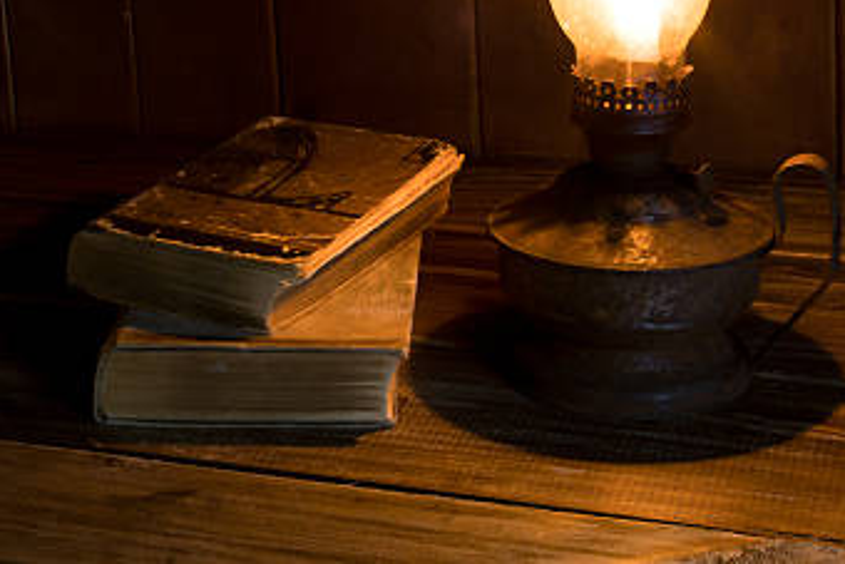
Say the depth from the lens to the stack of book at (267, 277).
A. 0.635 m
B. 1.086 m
B
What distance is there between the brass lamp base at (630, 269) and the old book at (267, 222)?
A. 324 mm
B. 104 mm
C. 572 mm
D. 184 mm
D
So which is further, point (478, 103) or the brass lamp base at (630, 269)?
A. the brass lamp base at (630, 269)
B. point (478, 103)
B
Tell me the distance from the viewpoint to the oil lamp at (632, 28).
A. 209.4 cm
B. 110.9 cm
B
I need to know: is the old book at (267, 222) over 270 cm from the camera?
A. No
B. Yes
A
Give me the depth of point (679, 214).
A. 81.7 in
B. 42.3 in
B
